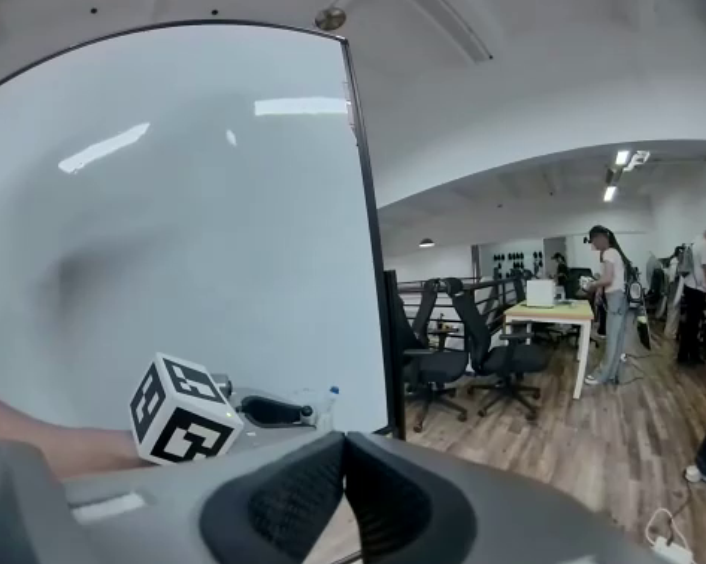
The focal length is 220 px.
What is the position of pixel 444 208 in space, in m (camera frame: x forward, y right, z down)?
(4.420, 1.832, -1.534)

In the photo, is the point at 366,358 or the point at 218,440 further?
the point at 366,358

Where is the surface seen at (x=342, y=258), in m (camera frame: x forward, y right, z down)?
(0.379, -0.017, -0.039)

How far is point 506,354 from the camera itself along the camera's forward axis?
4.744 ft

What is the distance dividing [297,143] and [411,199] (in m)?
2.742

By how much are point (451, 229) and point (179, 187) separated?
5.015 metres

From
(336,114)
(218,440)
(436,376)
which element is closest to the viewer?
(218,440)

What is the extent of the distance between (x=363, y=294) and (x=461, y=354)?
169.7cm

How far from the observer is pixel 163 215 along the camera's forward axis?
25.7 cm

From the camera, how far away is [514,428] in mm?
1233

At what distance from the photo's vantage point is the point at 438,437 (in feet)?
4.339

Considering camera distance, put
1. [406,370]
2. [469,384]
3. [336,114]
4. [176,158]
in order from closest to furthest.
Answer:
[176,158] → [336,114] → [406,370] → [469,384]

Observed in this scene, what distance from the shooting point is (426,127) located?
7.786ft

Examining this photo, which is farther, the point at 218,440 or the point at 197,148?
the point at 197,148

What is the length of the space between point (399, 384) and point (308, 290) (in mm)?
262

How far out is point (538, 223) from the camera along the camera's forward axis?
3.648 metres

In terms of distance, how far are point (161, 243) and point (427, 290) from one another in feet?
8.207

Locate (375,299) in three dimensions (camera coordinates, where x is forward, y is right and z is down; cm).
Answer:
(40.4, 4.0, 3.0)

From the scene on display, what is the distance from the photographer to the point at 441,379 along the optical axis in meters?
1.487

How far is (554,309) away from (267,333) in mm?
2466

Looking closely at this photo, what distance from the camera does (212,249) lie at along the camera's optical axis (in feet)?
0.944

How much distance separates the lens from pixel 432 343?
2348 mm

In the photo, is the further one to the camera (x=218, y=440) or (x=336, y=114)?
(x=336, y=114)
